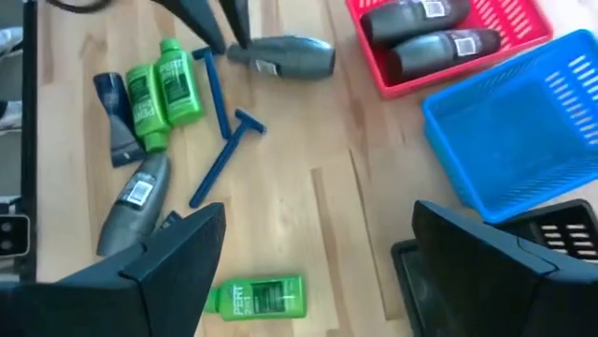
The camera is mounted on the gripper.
Quick one: gripper-relative move to the red plastic basket seen at (523, 20), all three components in cm? 20.5 to the right; 8.6 up; 22.3 forward
How far apart are the fingertips and the blue plastic basket seen at (523, 132) in cm? 28.6
What is the full left/right, up/down, forward/back move of the jaws toward the green bottle seen at (257, 299) in cm? 4.7 to the left; 15.1 down; 11.9 forward
